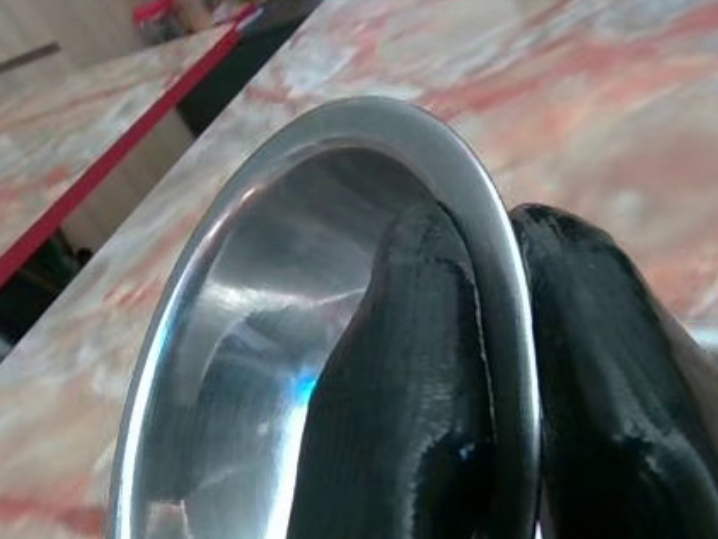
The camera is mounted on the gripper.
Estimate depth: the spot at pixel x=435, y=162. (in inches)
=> ~3.8 inches
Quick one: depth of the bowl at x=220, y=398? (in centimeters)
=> ~17.2 centimeters
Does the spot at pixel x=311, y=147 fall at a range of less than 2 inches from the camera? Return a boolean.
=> false
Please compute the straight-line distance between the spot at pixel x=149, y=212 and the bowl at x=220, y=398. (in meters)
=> ~0.449 meters
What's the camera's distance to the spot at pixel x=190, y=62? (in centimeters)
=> ~93.7 centimeters
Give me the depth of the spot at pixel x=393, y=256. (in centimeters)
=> ~7.9 centimeters
